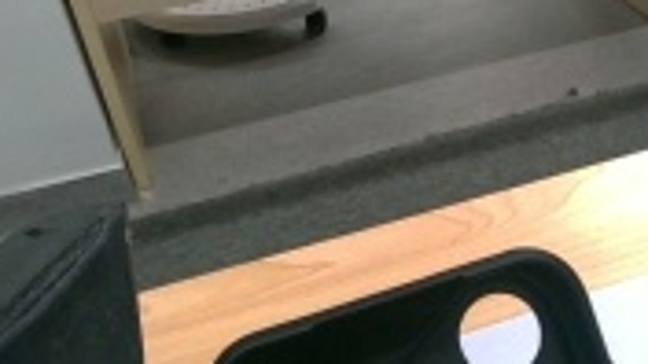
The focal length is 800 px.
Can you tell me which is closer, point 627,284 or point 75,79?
point 627,284

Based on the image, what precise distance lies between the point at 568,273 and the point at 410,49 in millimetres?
1653

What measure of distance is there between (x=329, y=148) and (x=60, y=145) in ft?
1.535

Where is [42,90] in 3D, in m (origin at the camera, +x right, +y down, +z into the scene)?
(-0.438, -0.145, 1.308)

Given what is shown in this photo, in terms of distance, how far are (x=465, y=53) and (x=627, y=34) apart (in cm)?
36.4

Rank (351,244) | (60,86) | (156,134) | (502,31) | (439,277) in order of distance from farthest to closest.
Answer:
(502,31) → (156,134) → (60,86) → (351,244) → (439,277)

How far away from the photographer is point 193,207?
143.5 centimetres

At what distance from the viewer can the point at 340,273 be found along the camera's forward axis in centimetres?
37.2

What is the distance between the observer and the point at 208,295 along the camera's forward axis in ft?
1.224

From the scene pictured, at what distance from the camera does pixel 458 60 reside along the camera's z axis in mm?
1713

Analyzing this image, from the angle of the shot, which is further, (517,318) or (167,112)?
(167,112)

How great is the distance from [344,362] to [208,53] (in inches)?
69.23

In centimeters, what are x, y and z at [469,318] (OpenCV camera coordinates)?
(5.9, 5.5, 31.8)

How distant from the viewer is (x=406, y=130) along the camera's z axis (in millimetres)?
1536

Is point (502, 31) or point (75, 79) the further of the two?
point (502, 31)

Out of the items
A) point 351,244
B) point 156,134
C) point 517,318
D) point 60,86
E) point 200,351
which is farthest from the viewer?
point 156,134

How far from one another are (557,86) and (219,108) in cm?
69.5

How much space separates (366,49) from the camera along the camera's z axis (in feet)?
5.898

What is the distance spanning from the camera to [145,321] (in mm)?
365

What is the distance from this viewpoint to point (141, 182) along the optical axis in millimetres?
1441

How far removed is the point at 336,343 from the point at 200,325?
0.212 metres

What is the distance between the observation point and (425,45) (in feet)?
5.827

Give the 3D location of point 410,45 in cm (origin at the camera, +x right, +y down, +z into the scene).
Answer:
(19.8, -30.5, 178.4)
